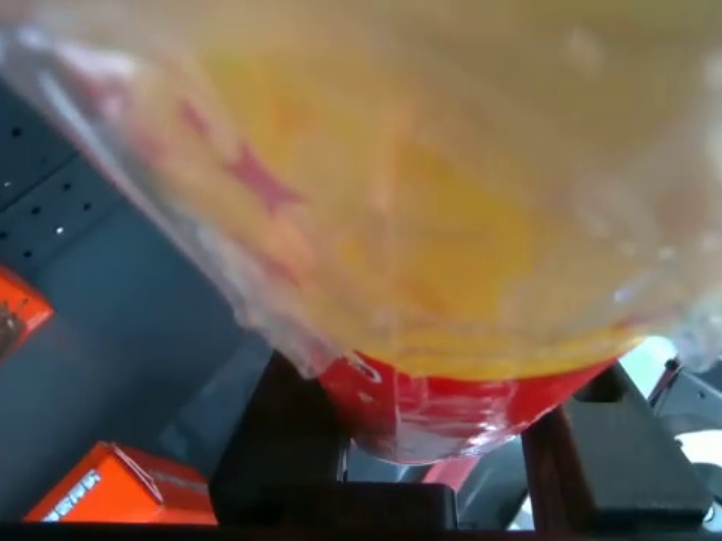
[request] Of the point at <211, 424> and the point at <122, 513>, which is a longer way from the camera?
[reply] The point at <211, 424>
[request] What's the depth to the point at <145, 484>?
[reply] Roughly 18.8 cm
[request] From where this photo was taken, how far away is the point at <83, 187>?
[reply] Roughly 33.6 cm
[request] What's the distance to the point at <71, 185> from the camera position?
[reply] Roughly 33.0 cm
